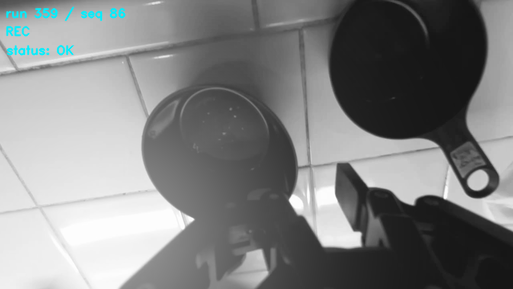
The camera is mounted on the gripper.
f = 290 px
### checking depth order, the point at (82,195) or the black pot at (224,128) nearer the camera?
The black pot at (224,128)

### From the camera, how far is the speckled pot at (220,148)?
206 mm

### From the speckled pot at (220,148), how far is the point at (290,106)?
58 mm

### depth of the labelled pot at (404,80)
197 mm

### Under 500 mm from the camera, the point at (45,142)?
Yes

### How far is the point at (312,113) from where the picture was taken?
209 mm

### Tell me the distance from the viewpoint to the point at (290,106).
206 mm

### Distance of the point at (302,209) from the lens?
251 mm

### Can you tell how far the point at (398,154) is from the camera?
229 mm

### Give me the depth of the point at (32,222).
248 mm

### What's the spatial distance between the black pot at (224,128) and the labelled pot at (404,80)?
125 mm

